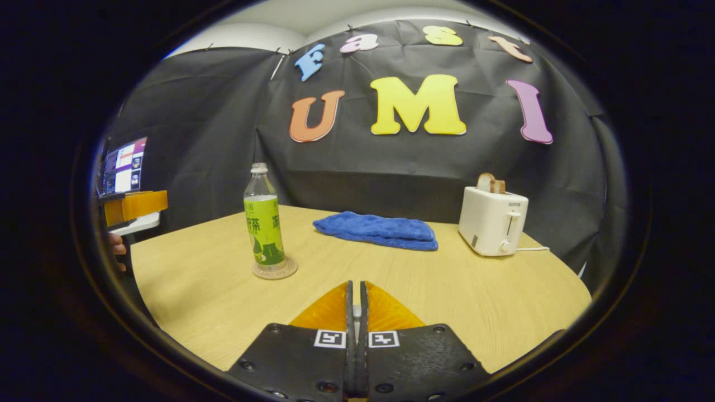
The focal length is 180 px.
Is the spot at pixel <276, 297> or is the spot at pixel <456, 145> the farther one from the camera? Farther: the spot at pixel <456, 145>
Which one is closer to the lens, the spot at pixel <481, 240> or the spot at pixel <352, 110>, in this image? The spot at pixel <481, 240> is closest.
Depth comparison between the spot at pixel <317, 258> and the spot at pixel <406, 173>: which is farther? It would be the spot at pixel <406, 173>.
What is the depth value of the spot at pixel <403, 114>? I'd estimate 56.0 cm.
